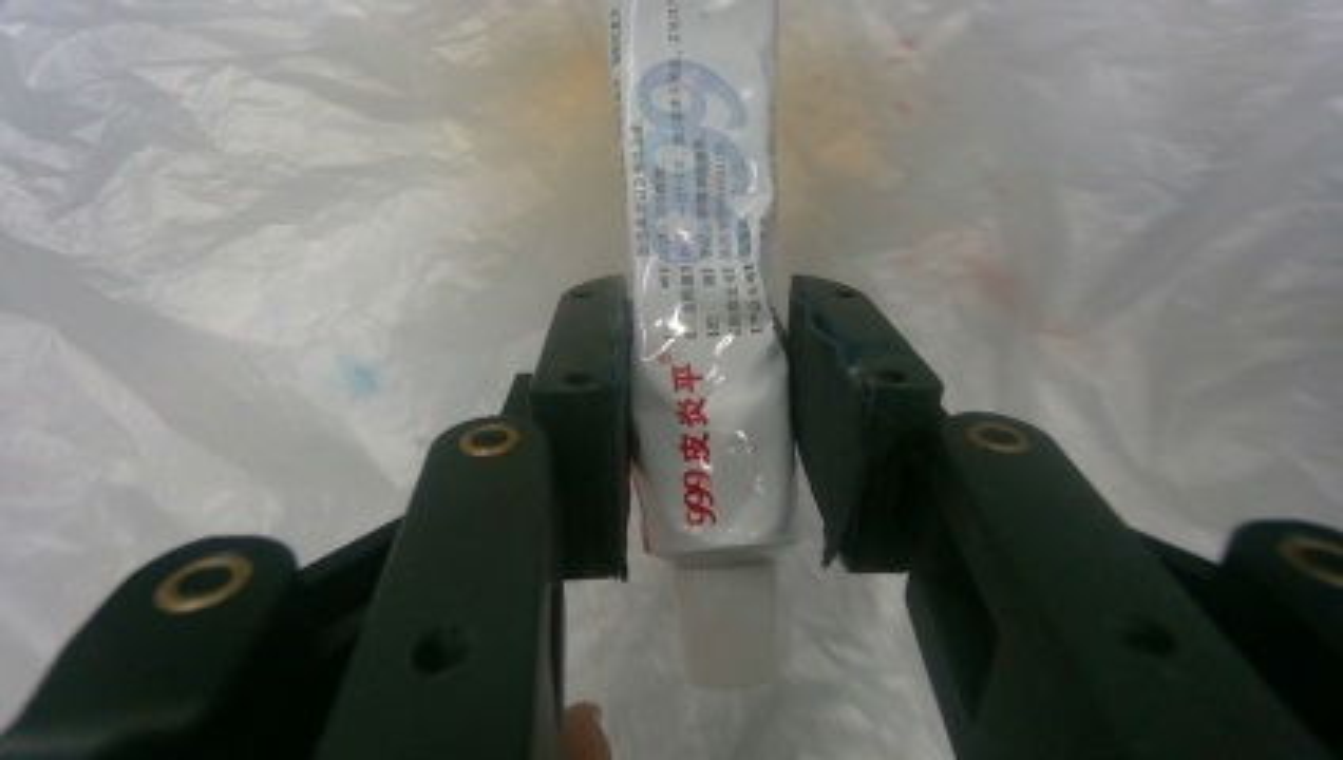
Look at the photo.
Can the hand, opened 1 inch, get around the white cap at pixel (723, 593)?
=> yes
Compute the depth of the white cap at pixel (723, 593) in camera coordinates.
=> 9.2 centimeters
